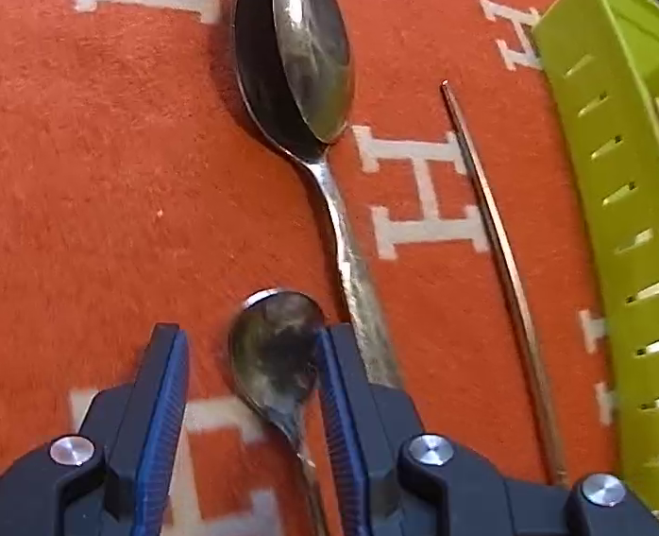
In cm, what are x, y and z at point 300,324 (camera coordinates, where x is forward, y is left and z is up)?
(14.2, 0.7, -1.4)

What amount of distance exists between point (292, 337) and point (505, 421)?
0.08 m

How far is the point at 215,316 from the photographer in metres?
0.14

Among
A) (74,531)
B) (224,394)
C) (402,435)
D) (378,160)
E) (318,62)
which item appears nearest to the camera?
(74,531)

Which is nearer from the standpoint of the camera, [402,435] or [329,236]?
[402,435]

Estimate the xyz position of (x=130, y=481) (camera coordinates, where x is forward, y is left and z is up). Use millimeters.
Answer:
(75, 27, -31)

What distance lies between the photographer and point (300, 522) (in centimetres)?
13.4

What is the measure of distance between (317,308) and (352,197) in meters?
0.04

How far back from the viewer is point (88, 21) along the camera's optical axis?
14.4 centimetres

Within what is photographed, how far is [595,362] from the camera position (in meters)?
0.20

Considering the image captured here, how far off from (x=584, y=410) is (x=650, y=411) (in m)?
0.03

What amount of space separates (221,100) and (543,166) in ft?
0.44

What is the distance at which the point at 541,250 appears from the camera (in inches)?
8.07

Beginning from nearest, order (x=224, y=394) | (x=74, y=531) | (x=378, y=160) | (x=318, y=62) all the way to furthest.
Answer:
(x=74, y=531)
(x=224, y=394)
(x=318, y=62)
(x=378, y=160)

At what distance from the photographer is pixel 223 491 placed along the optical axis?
128 millimetres

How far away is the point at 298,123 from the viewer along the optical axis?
6.19 inches

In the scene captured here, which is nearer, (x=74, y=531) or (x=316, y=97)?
(x=74, y=531)

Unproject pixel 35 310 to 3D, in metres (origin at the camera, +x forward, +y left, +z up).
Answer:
(0.119, 0.065, -0.011)

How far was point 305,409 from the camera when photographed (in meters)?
0.14

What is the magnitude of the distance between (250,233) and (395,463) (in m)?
0.08

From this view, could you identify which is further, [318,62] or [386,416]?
[318,62]

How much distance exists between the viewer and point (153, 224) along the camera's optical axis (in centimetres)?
13.8

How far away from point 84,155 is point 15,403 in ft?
0.21
